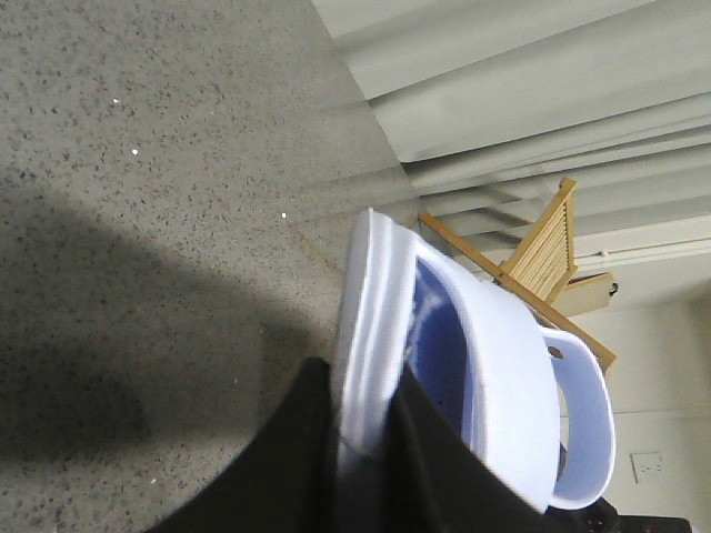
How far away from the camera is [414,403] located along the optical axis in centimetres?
9.4

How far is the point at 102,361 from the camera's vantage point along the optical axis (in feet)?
0.838

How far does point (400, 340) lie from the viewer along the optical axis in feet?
0.341

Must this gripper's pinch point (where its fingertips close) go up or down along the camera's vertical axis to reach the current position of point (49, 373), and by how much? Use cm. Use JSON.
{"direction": "down", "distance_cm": 2.0}

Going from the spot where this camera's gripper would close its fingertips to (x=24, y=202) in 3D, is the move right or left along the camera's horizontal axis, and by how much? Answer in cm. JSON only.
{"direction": "left", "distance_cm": 13.7}

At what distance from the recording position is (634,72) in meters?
0.761

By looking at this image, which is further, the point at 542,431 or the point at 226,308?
the point at 226,308

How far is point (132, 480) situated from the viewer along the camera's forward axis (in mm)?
262

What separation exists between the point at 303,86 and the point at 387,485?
50.4cm

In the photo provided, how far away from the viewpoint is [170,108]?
1.097ft

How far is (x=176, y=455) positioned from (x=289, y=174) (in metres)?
0.262

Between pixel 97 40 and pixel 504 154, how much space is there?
2.504 feet

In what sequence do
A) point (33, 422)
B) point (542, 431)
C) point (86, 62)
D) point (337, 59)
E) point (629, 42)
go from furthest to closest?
point (629, 42)
point (337, 59)
point (86, 62)
point (33, 422)
point (542, 431)

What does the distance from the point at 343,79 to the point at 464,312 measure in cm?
58.6

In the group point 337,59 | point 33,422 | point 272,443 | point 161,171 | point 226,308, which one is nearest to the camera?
point 272,443

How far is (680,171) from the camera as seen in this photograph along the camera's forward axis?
3.328ft

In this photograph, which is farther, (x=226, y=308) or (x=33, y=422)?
(x=226, y=308)

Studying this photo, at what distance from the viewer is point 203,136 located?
36.5 cm

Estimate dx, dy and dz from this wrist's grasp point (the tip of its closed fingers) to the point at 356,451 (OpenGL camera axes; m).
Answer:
(0.000, -0.002, 0.023)

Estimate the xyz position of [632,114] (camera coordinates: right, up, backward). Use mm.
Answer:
(428, 200, -855)

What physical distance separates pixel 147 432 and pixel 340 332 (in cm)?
21.2

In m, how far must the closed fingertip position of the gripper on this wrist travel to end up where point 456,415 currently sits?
0.056

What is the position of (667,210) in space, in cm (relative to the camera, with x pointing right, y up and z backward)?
(63.9, 7.0, -113.6)

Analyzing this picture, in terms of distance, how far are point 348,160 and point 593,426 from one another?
451mm

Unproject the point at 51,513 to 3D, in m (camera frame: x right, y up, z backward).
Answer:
(-0.121, -0.107, -0.219)

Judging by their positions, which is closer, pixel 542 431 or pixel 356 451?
pixel 356 451

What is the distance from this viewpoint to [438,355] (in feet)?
0.545
